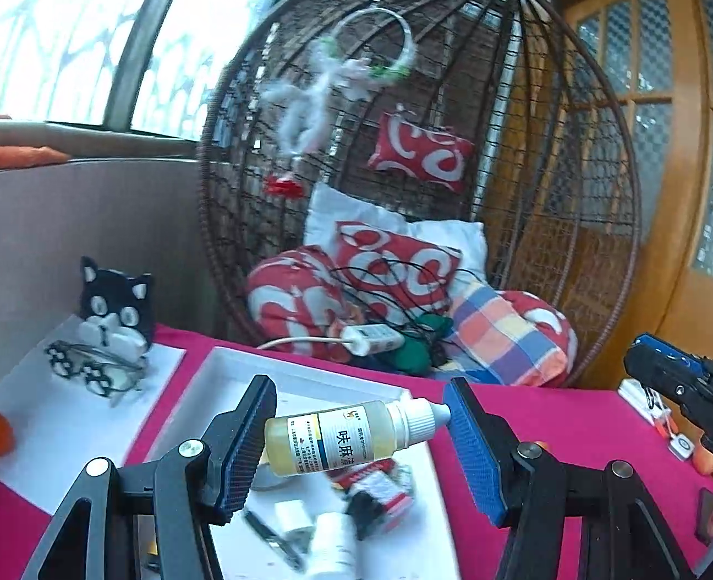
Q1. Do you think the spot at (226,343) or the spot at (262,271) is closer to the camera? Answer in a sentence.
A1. The spot at (226,343) is the nearer one.

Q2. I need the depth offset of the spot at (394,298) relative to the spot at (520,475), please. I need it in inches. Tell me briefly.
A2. 33.0 inches farther.

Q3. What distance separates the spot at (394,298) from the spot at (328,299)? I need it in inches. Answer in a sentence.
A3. I'd say 13.4 inches.

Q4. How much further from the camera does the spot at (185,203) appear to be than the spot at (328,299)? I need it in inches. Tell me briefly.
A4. Roughly 7.8 inches farther from the camera.

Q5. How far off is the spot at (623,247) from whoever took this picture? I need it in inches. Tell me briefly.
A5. 25.7 inches, roughly.

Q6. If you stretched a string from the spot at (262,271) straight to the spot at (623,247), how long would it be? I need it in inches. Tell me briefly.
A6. Best guess: 33.0 inches.

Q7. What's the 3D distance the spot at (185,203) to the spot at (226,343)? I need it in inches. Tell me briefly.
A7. About 20.5 inches apart.

